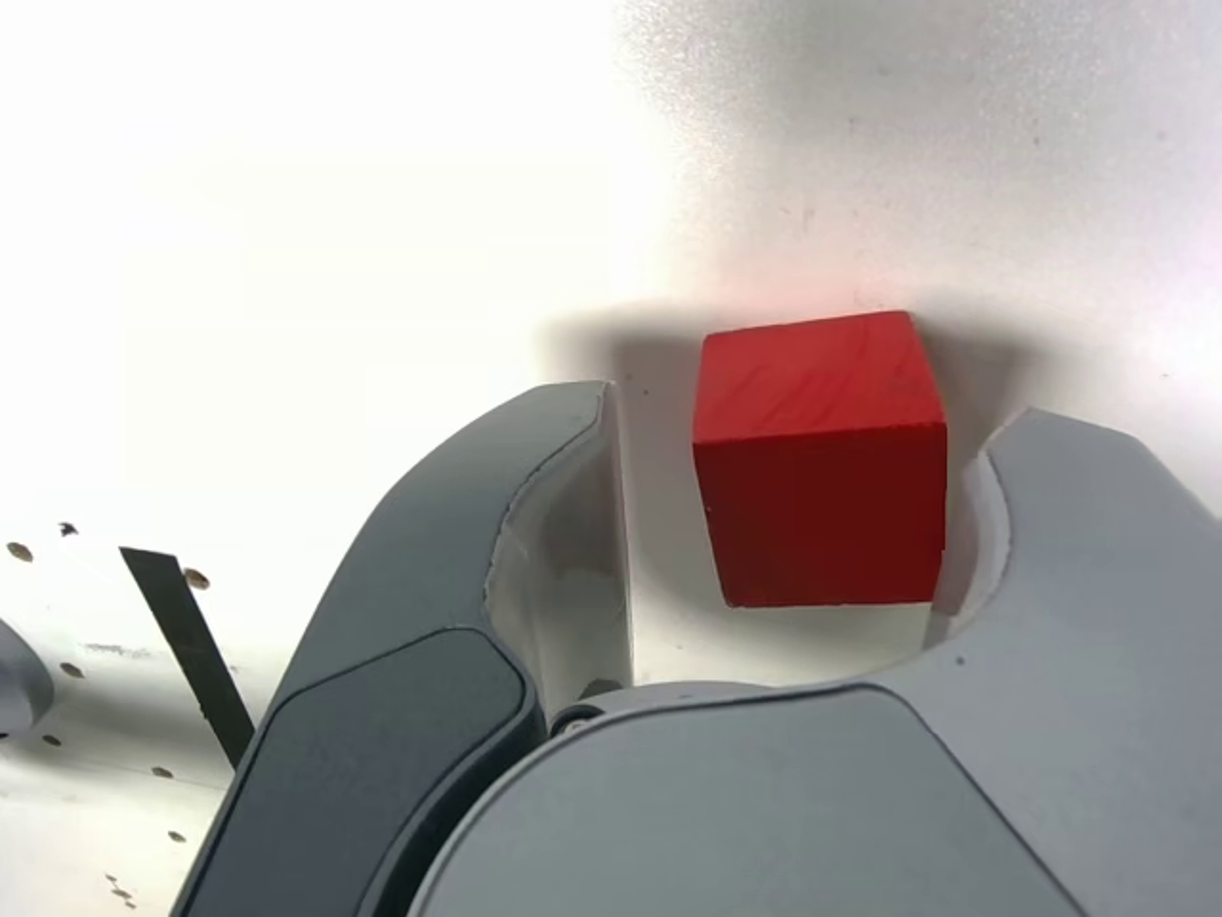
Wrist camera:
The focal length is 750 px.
The real width of the red cube is roughly 0.038 metres.
Judging from the image, the red cube is about 0.054 metres long.
